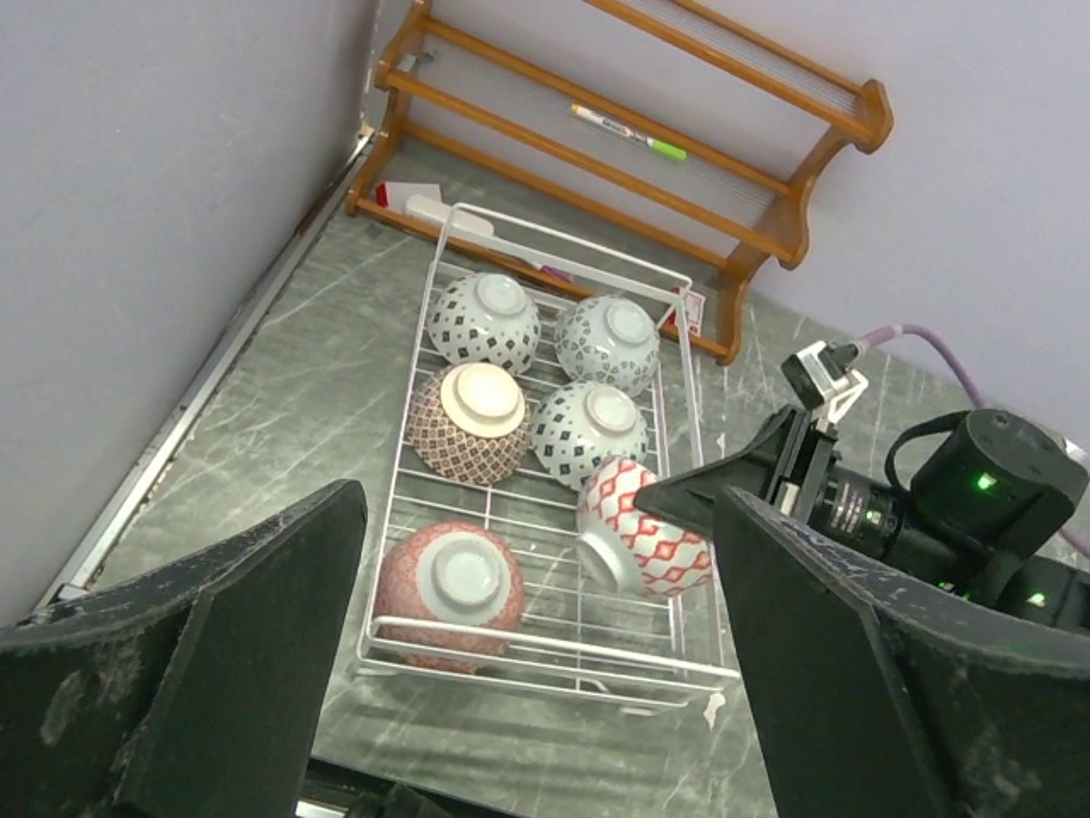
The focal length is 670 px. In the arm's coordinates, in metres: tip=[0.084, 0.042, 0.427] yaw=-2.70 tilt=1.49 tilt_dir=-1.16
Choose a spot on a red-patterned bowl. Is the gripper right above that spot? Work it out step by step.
Red-patterned bowl: pixel (634, 553)
Spot straight below the gripper: (343, 755)
Offset right in the image ≈ 0.153 m
Offset up in the image ≈ 0.111 m
Image right, in the arm's axes = (cos(yaw), sin(yaw)) = (cos(-2.70), sin(-2.70)) = (-0.904, -0.427)
Image up, in the arm's axes = (-sin(yaw), cos(yaw)) = (0.427, -0.904)
Move = offset right × image right + offset up × image up = 0.153 × (-0.904, -0.427) + 0.111 × (0.427, -0.904) = (-0.091, -0.166) m
New position = tip + move = (0.084, 0.042) + (-0.091, -0.166) = (-0.007, -0.124) m
Distance to move = √((-0.091)² + (-0.166)²) = 0.189 m
Lined up (within 0.02 m)? 0.189 ≥ 0.02, so no
